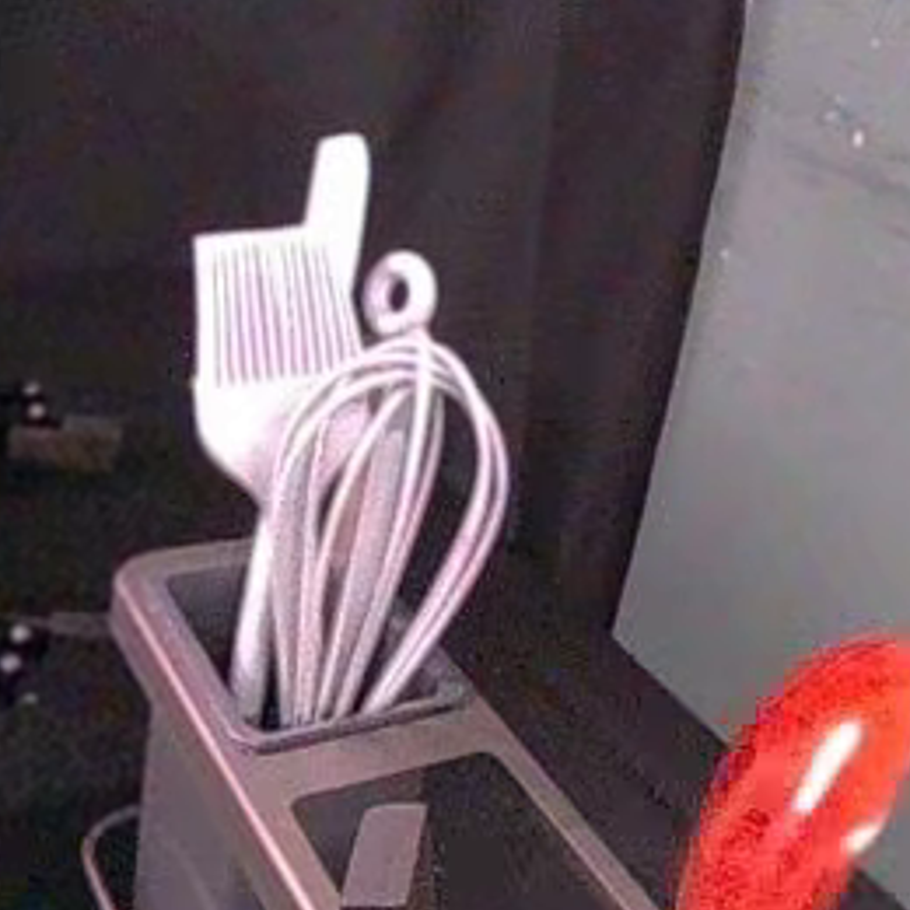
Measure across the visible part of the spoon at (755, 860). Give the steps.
True span ≈ 2.3 cm
Edge pixels: (697, 830), (837, 902)
Apparent span = √((837 - 697)² + (902 - 830)²) = 157 px
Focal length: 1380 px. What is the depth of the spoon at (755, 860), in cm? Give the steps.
Depth = focal length × true span / apparent span = 1380 × 2.3 / 157 = 20.2 cm
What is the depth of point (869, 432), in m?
0.871
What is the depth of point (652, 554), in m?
1.046
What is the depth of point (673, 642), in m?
1.038
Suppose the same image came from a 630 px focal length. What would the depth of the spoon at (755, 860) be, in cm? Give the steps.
Depth = focal length × true span / apparent span = 630 × 2.3 / 157 = 9.2 cm
